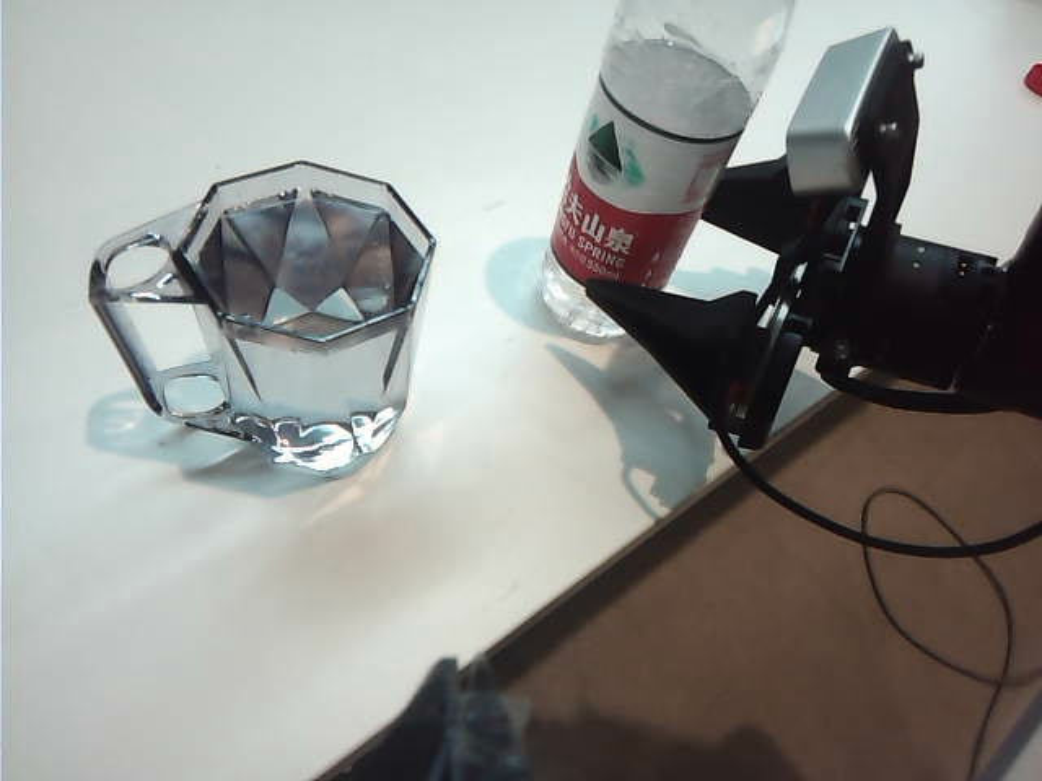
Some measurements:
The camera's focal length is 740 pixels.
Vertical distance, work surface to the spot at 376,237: 8.5 cm
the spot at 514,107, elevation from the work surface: 0.0 cm
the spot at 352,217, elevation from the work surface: 8.9 cm
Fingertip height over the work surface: 18.5 cm
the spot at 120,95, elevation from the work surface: 0.0 cm
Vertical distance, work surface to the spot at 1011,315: 11.5 cm
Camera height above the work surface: 28.5 cm
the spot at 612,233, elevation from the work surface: 7.3 cm
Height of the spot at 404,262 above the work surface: 8.7 cm
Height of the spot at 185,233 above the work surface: 10.0 cm
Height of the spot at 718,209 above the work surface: 5.3 cm
